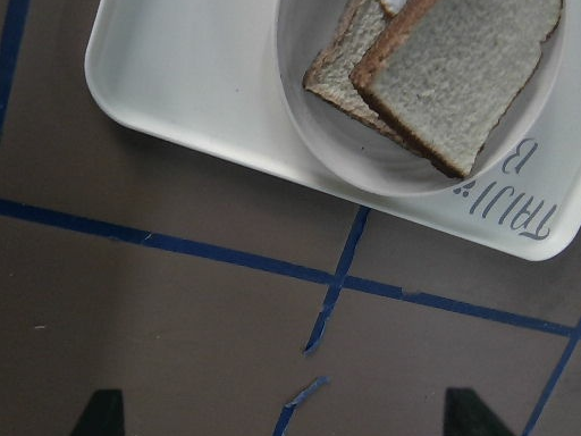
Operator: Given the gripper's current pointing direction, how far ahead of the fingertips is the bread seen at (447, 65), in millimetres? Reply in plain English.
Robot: The along-axis distance from the fingertips to the bread seen at (447, 65) works out to 163 millimetres.
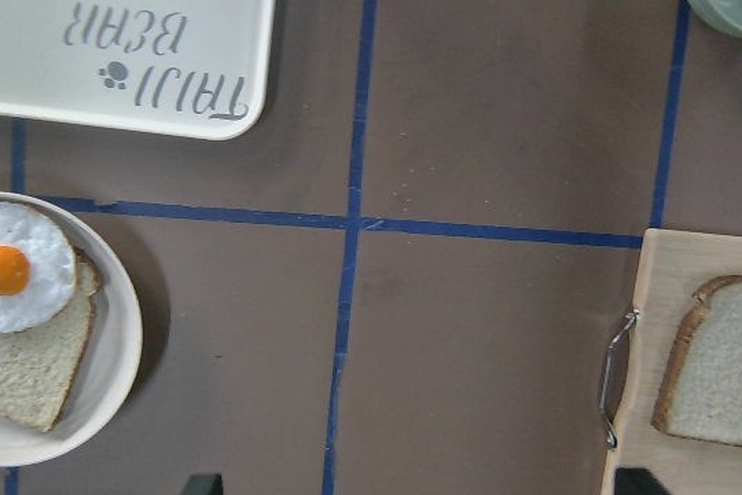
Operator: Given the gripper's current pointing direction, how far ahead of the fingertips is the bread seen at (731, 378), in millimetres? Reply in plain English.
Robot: The along-axis distance from the fingertips to the bread seen at (731, 378) works out to 328 millimetres.
